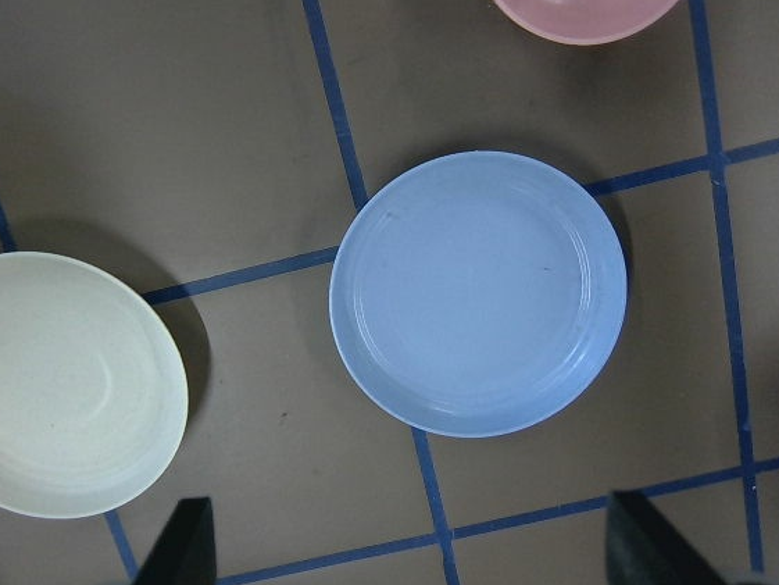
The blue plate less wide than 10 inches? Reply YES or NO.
YES.
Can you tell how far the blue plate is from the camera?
18.0 inches.
